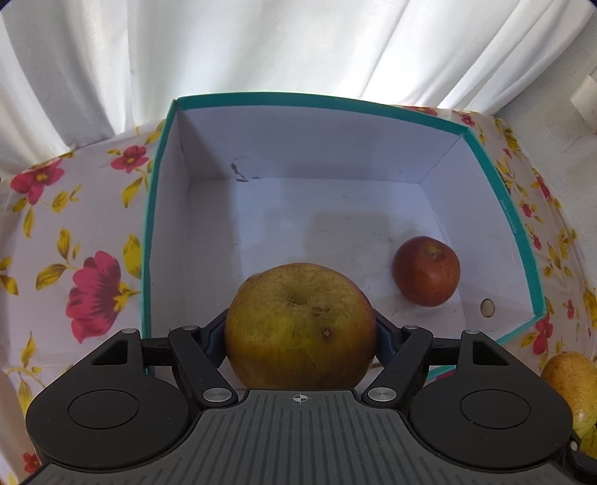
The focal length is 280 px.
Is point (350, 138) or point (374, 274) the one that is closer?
point (350, 138)

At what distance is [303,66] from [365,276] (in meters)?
0.262

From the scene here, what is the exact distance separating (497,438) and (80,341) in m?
0.280

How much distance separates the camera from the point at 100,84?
0.660 ft

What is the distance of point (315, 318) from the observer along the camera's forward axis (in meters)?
0.098

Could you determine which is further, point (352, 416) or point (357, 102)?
point (357, 102)

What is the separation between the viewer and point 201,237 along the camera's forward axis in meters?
0.246

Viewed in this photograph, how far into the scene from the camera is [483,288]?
23.9 cm

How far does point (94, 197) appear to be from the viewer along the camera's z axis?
23.8cm

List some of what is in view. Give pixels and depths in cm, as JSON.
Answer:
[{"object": "russet brown-green apple", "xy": [300, 327], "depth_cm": 9.6}, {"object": "box wall", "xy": [485, 209], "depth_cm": 23.3}, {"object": "teal cardboard box", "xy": [522, 243], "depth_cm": 19.1}]

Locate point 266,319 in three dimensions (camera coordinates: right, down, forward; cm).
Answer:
(-1.2, 2.7, 9.9)

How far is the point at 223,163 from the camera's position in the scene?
0.252 metres

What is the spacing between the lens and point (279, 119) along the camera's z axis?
0.699 ft

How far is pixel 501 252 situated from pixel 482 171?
0.083 m

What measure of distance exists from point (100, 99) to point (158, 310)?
10.07 inches

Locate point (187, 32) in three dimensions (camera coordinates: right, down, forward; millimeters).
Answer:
(-106, -206, 194)

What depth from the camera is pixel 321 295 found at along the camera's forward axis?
0.106 m

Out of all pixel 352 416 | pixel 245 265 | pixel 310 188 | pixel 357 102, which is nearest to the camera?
pixel 352 416
